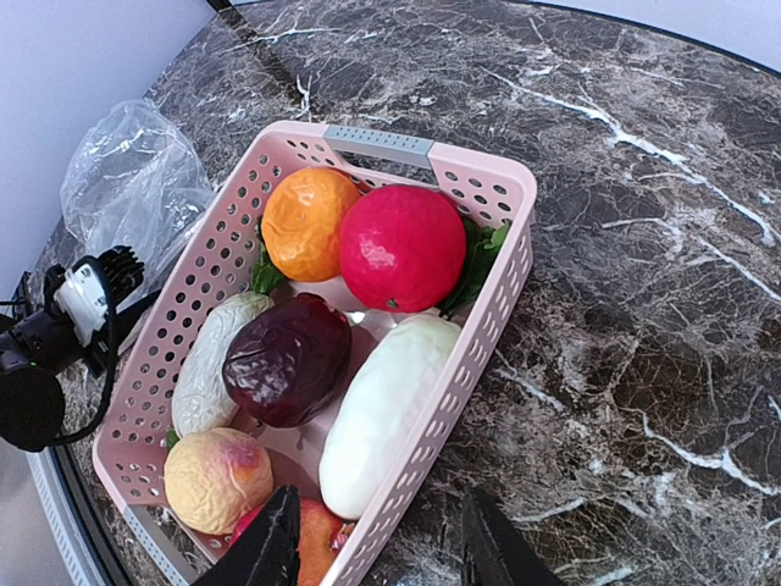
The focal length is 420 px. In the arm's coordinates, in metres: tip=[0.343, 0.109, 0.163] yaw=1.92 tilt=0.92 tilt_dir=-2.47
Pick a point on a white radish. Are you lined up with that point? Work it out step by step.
White radish: at (388, 391)
Where the gripper would land if it went straight down: (482, 478)
Error right in the picture ≈ -0.037 m
Error up in the picture ≈ 0.048 m
Picture right, in the arm's axes = (cos(yaw), sin(yaw)) = (cos(1.92), sin(1.92)) = (-0.342, 0.940)
Picture up, in the arm's axes = (-sin(yaw), cos(yaw)) = (-0.940, -0.342)
Move = error right × picture right + error up × picture up = -0.037 × (-0.342, 0.940) + 0.048 × (-0.940, -0.342) = (-0.032, -0.051) m
Goal = tip + move = (0.343, 0.109) + (-0.032, -0.051) = (0.311, 0.058) m
Distance to move = √((-0.032)² + (-0.051)²) = 0.060 m
Lined up (within 0.02 m)? 0.060 ≥ 0.02, so no
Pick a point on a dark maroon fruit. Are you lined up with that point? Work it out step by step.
Dark maroon fruit: at (286, 360)
Where the gripper would land if it went straight down: (482, 478)
Error right in the picture ≈ -0.097 m
Error up in the picture ≈ 0.068 m
Picture right, in the arm's axes = (cos(yaw), sin(yaw)) = (cos(1.92), sin(1.92)) = (-0.342, 0.940)
Picture up, in the arm's axes = (-sin(yaw), cos(yaw)) = (-0.940, -0.342)
Move = error right × picture right + error up × picture up = -0.097 × (-0.342, 0.940) + 0.068 × (-0.940, -0.342) = (-0.031, -0.114) m
Goal = tip + move = (0.343, 0.109) + (-0.031, -0.114) = (0.312, -0.005) m
Distance to move = √((-0.031)² + (-0.114)²) = 0.118 m
Lined up (within 0.02 m)? 0.118 ≥ 0.02, so no
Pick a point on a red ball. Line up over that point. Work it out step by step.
Red ball: at (403, 249)
Where the gripper would land if it went straight down: (482, 478)
Error right in the picture ≈ -0.021 m
Error up in the picture ≈ 0.117 m
Picture right, in the arm's axes = (cos(yaw), sin(yaw)) = (cos(1.92), sin(1.92)) = (-0.342, 0.940)
Picture up, in the arm's axes = (-sin(yaw), cos(yaw)) = (-0.940, -0.342)
Move = error right × picture right + error up × picture up = -0.021 × (-0.342, 0.940) + 0.117 × (-0.940, -0.342) = (-0.103, -0.060) m
Goal = tip + move = (0.343, 0.109) + (-0.103, -0.060) = (0.240, 0.049) m
Distance to move = √((-0.103)² + (-0.060)²) = 0.119 m
Lined up before moving (within 0.02 m)? 0.119 ≥ 0.02, so no
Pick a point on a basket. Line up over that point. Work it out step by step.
Basket: at (492, 188)
Where the gripper would land if it went straight down: (482, 478)
Error right in the picture ≈ 0.030 m
Error up in the picture ≈ 0.143 m
Picture right, in the arm's axes = (cos(yaw), sin(yaw)) = (cos(1.92), sin(1.92)) = (-0.342, 0.940)
Picture up, in the arm's axes = (-sin(yaw), cos(yaw)) = (-0.940, -0.342)
Move = error right × picture right + error up × picture up = 0.030 × (-0.342, 0.940) + 0.143 × (-0.940, -0.342) = (-0.145, -0.021) m
Goal = tip + move = (0.343, 0.109) + (-0.145, -0.021) = (0.198, 0.088) m
Distance to move = √((-0.145)² + (-0.021)²) = 0.147 m
Lined up before moving (within 0.02 m)? 0.147 ≥ 0.02, so no
